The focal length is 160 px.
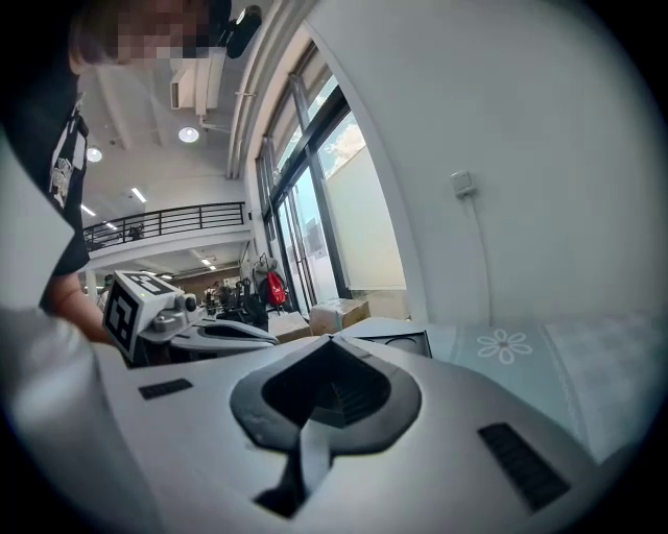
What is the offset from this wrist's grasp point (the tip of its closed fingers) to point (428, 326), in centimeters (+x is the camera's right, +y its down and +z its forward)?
(37.4, 19.1, 43.0)

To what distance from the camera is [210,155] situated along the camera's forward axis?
3575mm

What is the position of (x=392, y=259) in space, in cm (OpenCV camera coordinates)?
(47.6, -4.3, 122.7)

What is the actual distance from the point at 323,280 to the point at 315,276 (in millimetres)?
180

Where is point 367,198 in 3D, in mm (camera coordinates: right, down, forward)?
(294, -573, 1295)

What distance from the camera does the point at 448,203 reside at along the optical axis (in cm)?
54.1

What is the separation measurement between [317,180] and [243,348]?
6.307ft

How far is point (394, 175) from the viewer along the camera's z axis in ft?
2.277

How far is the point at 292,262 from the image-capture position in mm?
2721

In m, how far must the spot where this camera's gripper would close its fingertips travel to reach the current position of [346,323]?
1.015

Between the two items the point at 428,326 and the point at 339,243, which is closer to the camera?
the point at 428,326

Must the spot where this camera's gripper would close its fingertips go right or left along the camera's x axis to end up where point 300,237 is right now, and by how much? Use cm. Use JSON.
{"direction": "left", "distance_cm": 51.1}

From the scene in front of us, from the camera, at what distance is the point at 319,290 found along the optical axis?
86.10 inches

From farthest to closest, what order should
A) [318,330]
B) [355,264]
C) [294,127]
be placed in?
[294,127], [355,264], [318,330]

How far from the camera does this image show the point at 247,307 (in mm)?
2692

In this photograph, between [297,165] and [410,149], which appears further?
[297,165]

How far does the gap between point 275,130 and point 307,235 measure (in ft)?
9.960

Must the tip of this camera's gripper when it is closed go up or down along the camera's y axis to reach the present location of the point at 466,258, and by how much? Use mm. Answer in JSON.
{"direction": "up", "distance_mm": 78}

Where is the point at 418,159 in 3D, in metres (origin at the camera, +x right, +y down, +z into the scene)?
(0.380, -0.479, 0.587)

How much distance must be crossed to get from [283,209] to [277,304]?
172.7cm

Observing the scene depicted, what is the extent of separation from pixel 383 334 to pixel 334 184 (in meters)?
1.553

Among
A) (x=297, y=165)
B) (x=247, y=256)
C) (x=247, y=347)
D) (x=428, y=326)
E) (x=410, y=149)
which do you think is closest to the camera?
(x=247, y=347)

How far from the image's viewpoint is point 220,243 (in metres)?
4.044

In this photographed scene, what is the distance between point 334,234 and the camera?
1720 mm

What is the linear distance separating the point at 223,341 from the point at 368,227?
1.363 m

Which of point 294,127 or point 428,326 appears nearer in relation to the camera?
point 428,326

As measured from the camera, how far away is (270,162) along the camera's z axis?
9.995 feet
